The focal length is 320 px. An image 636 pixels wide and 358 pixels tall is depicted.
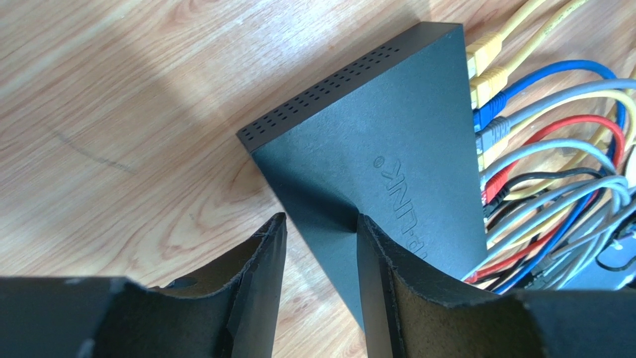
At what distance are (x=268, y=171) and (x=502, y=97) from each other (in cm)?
13.4

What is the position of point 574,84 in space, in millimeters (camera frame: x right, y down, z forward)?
(189, -74, 240)

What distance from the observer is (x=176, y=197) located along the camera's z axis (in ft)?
0.442

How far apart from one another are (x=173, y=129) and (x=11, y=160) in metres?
0.049

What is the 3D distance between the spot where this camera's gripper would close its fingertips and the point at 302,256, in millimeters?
50

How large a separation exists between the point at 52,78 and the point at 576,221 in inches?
19.32

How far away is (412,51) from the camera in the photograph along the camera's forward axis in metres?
0.129

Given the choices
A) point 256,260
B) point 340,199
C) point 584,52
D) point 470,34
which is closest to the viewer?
point 256,260

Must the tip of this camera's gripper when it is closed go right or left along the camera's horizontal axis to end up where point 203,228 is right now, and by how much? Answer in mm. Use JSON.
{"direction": "left", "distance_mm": 54}

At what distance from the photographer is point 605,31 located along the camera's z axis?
0.732 ft

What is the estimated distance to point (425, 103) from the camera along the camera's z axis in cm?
14.0

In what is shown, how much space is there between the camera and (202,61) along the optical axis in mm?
114

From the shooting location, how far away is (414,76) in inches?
5.19

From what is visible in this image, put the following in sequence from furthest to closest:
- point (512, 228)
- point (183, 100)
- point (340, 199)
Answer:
point (512, 228) > point (340, 199) > point (183, 100)

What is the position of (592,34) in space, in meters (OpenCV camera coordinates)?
(0.184, -0.101, 0.218)

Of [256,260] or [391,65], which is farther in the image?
[391,65]

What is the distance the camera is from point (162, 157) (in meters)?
0.124

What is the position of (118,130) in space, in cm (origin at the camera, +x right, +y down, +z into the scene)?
(-7.1, -1.8, 11.2)

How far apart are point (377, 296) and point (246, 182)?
83 mm

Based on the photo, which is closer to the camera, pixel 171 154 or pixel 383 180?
pixel 171 154

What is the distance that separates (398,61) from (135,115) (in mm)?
99

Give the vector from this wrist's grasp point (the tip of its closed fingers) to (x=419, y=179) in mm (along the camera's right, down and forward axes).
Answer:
(48, -20, 9)

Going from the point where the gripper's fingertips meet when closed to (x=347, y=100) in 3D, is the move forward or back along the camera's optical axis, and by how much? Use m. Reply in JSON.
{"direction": "back", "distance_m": 0.026}

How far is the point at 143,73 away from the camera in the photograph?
0.107 meters

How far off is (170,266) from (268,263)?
0.256ft

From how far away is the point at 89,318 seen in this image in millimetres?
30
